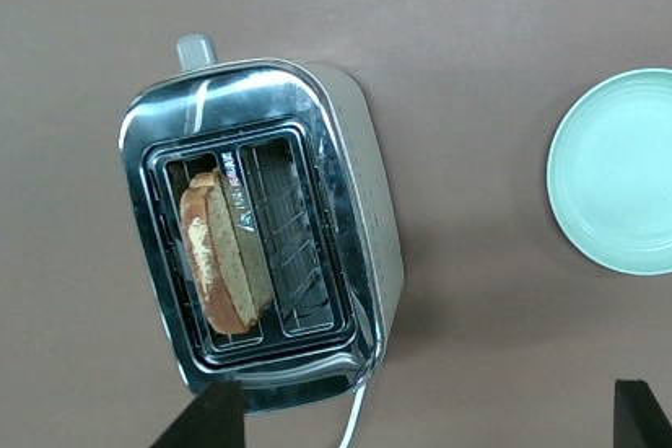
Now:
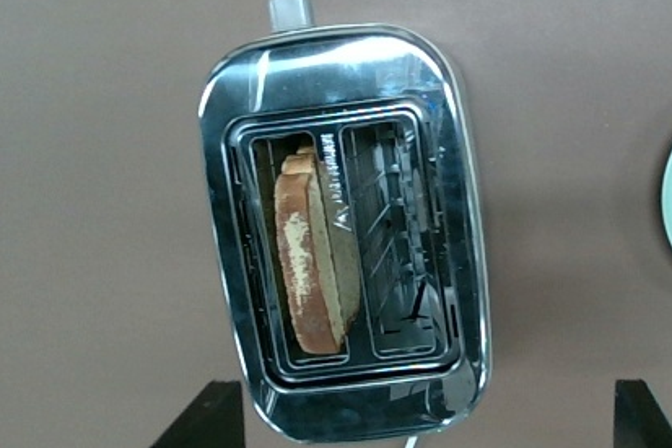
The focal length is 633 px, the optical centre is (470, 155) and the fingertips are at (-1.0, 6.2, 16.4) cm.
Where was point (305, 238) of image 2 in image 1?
[206, 237]
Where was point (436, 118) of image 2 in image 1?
[315, 131]
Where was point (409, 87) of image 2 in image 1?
[289, 108]
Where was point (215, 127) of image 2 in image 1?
[133, 154]
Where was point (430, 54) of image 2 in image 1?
[306, 80]
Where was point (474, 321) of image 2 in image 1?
[365, 299]
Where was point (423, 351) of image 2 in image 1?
[325, 327]
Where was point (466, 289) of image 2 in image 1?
[354, 271]
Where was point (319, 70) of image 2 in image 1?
[216, 100]
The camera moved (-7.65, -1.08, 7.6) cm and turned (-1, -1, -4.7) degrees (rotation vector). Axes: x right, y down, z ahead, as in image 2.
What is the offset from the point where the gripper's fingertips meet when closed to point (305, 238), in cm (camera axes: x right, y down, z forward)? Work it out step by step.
Match in image 1: (206, 237)
Lens distortion: small
Without the rotation = (206, 237) rotated by (1, 1, 4.7) degrees = (214, 204)
Disparity in x = 214 − 305 = -91 px
Pixels from centre = 214 − 470 = -256 px
Depth = (focal length × move right − pixels from centre × move ahead) ÷ disparity = (633 × (-7.65) − (-256) × 7.6) ÷ (-91) = (-4842.45 − (-1945.6)) ÷ (-91) = -2896.85 ÷ (-91) = 31.8 cm
Right of the camera = (x − centre x) × depth ÷ focal length = (305 − 470) × 31.8 ÷ 633 = -8.3 cm
Down from the camera = (y − centre y) × depth ÷ focal length = (238 − 155) × 31.8 ÷ 633 = 4.2 cm
Offset = (right, down, depth) − fingertips = (-8.3, 4.2, 31.8) − (-1.0, 6.2, 16.4) = (-7.3, -2.0, 15.4) cm
Between the fingers? no
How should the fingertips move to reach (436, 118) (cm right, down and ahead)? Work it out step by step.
Match in image 1: (315, 131)
Lens distortion: small
Without the rotation = (315, 131) rotated by (1, 1, 4.7) degrees = (329, 108)
Disparity in x = 329 − 436 = -107 px
Pixels from centre = 329 − 470 = -141 px
Depth = (focal length × move right − pixels from centre × move ahead) ÷ disparity = (633 × (-7.65) − (-141) × 7.6) ÷ (-107) = (-4842.45 − (-1071.6)) ÷ (-107) = -3770.85 ÷ (-107) = 35.2 cm
Right of the camera = (x − centre x) × depth ÷ focal length = (436 − 470) × 35.2 ÷ 633 = -1.9 cm
Down from the camera = (y − centre y) × depth ÷ focal length = (118 − 155) × 35.2 ÷ 633 = -2.1 cm
Offset = (right, down, depth) − fingertips = (-1.9, -2.1, 35.2) − (-1.0, 6.2, 16.4) = (-0.9, -8.3, 18.8) cm
Between the fingers? no
